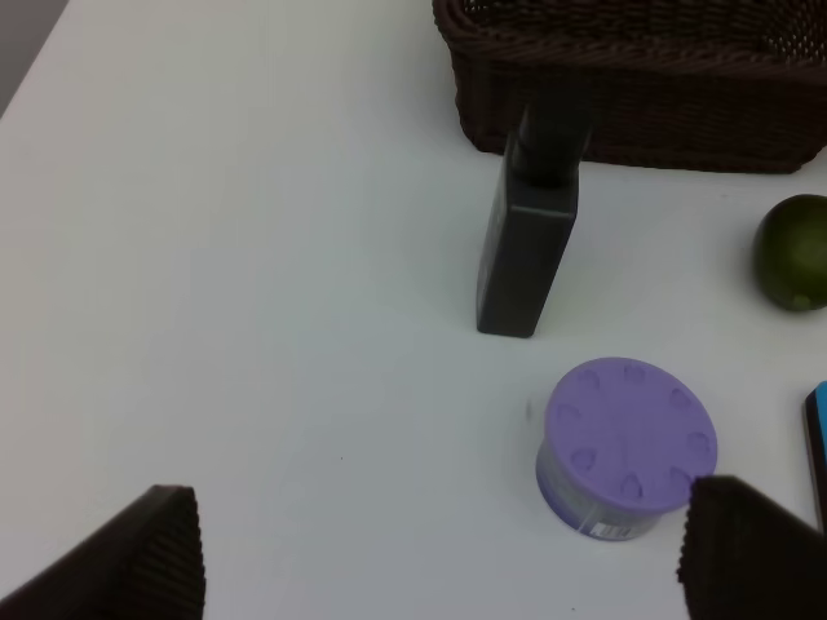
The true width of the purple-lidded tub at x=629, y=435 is 8 cm.
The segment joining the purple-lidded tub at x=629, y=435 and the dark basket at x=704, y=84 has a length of 22 cm.
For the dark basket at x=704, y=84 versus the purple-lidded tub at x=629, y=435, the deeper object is the dark basket.
